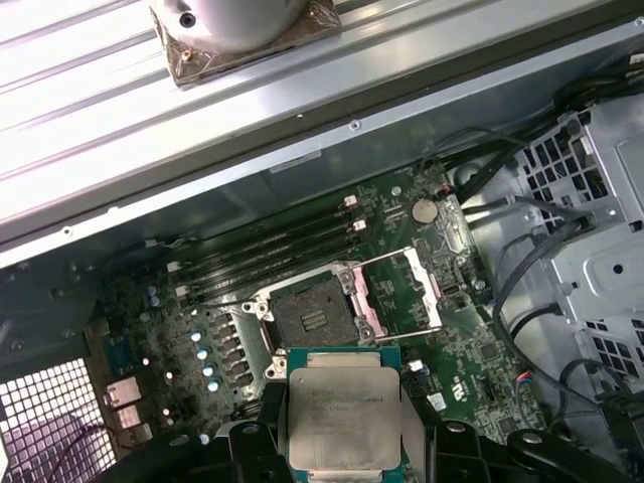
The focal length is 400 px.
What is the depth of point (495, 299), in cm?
30.4
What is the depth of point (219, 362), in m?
0.318
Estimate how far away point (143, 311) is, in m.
0.324
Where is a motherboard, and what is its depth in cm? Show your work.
Position in the image: (173, 351)
Endpoints: (108, 410), (491, 293)
Size in the image = √((491 - 108)² + (410 - 293)²) = 400 px
Physical size ≈ 30.4 cm
Distance = focal length · physical size / size in the image = 400 · 30.4 / 400 = 30.4 cm
